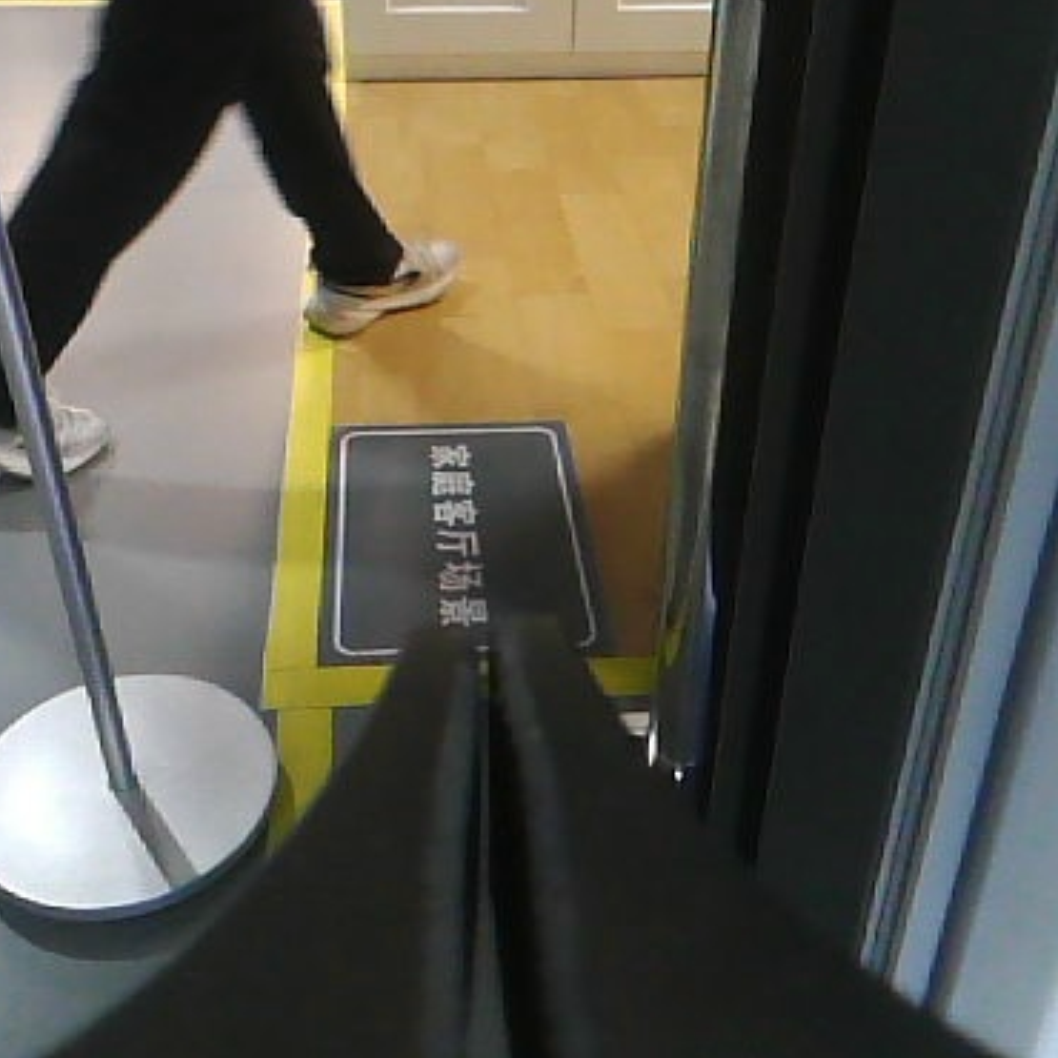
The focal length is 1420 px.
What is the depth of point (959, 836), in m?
0.358
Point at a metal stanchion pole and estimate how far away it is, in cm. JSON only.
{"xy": [64, 839], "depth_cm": 124.7}
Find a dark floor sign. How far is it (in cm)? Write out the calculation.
Position in the image: (458, 530)
Edges: (330, 545), (587, 539)
Apparent size = √((587 − 330)² + (545 − 539)²) = 257 px
Physical size ≈ 30.3 cm
Depth = focal length × physical size ÷ apparent size = 1420 × 30.3 ÷ 257 = 167.4 cm
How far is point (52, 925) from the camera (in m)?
1.210
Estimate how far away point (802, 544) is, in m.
0.363
